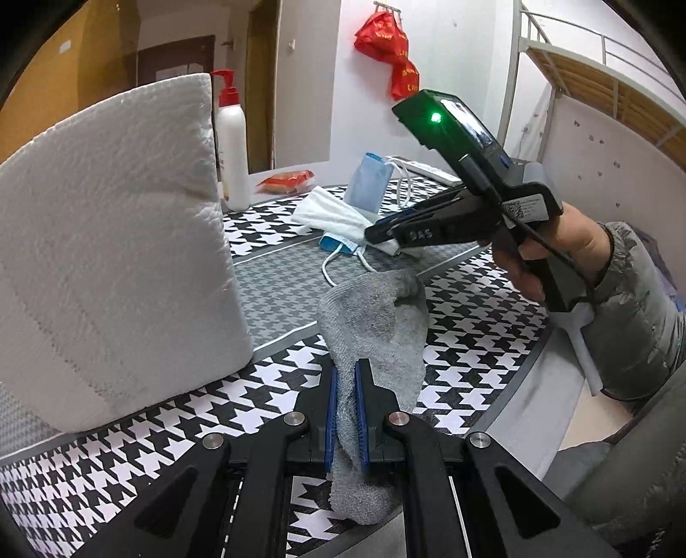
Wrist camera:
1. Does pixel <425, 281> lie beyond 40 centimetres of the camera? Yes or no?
No
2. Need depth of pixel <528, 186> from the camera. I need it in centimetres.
Looking through the camera, pixel <528, 186> is about 11.1 centimetres away.
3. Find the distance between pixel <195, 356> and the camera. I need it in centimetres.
The camera is separated from pixel <195, 356> by 12.5 centimetres.
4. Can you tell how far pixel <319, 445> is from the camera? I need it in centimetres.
Pixel <319, 445> sits 7.1 centimetres from the camera.
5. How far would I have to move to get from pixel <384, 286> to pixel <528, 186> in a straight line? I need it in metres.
Measured in 3D, the distance from pixel <384, 286> to pixel <528, 186> is 0.106 metres.
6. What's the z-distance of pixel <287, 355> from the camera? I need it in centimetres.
Measured from the camera, pixel <287, 355> is 17.0 centimetres away.
